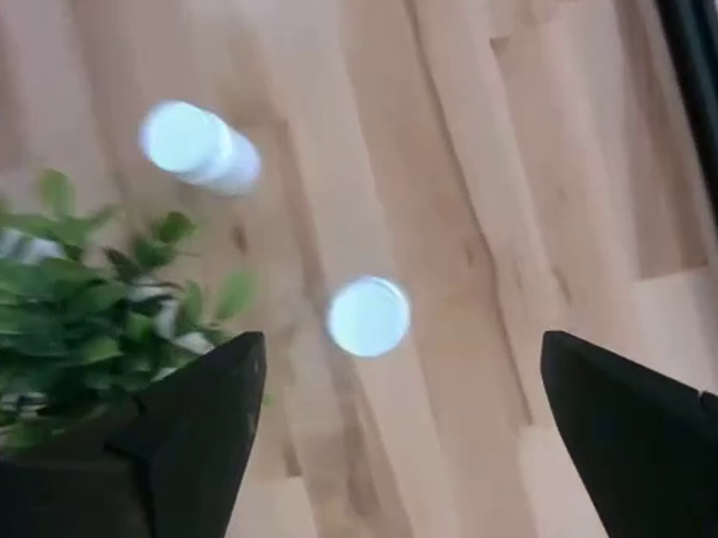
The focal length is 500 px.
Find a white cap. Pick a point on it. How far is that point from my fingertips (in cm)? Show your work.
Where the fingertips would meet: at (416, 361), depth: about 10.9 cm
White cap: at (368, 313), depth: about 24.0 cm
Ahead = object depth - fingertip depth = 24.0 - 10.9 = 13.1 cm
Right of the fingertips: about -1.0 cm
Down from the fingertips: about -0.1 cm
Total distance = sqrt(ahead^2 + right^2 + down^2) = sqrt(13.1^2 + (-1.0)^2 + (-0.1)^2) = 13.1 cm
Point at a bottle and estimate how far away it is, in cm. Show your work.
Pixel: (192, 144)
Edges: (185, 181), (217, 117)
Span in the image = sqrt((217 - 185)^2 + (181 - 117)^2) = 72 px
Physical span: about 3.7 cm
Distance from the camera = focal length * physical span / span in the image = 500 * 3.7 / 72 = 25.7 cm
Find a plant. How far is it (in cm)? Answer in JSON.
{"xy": [69, 321], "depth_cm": 20.7}
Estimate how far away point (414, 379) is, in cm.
30.6
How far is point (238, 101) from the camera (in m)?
0.319
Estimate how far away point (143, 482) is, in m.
0.057
